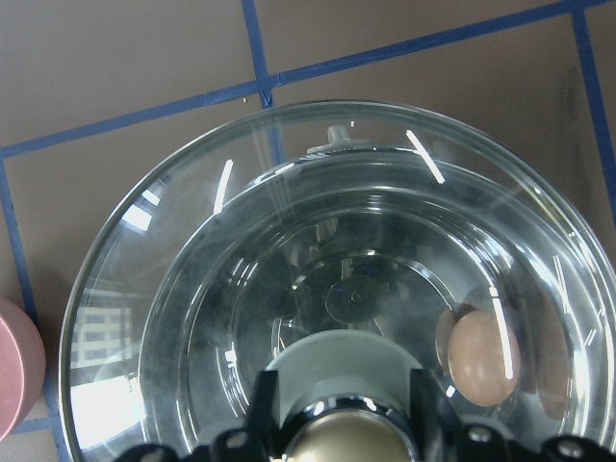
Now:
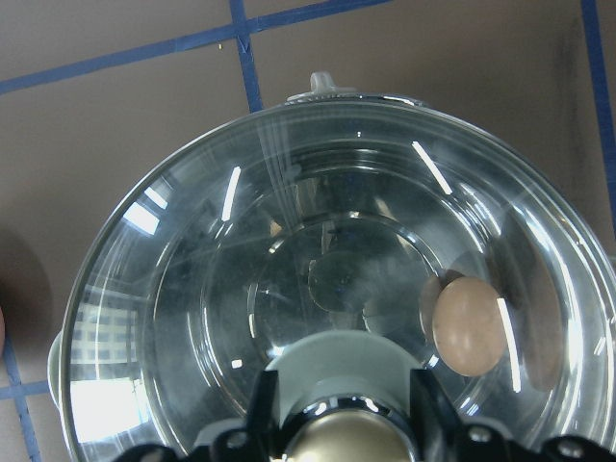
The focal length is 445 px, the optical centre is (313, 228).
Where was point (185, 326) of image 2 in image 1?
[214, 361]
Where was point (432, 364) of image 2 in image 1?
[449, 394]
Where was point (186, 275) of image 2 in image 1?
[215, 312]
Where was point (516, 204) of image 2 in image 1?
[518, 243]
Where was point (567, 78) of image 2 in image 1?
[568, 120]
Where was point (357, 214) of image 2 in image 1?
[373, 251]
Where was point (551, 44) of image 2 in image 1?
[551, 90]
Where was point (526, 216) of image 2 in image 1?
[528, 253]
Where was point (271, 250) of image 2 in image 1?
[294, 287]
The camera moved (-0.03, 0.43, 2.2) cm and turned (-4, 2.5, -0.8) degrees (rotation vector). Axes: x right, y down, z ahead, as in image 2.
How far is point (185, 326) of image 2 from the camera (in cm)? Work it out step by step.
Match in image 1: (214, 361)
Lens distortion: small
With the camera's turn undone = (214, 361) rotated by (4, -2.5, 0.8) degrees = (194, 328)
Shift in x = 194 - 185 = 9 px, too small to triangulate
Depth by eye ~ 25.4 cm
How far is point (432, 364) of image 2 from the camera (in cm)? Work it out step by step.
Match in image 1: (449, 394)
Lens distortion: small
With the camera's turn undone = (449, 394) rotated by (4, -2.5, 0.8) degrees = (423, 359)
Shift in x = 423 - 432 = -9 px, too small to triangulate
Depth by eye ~ 28.8 cm
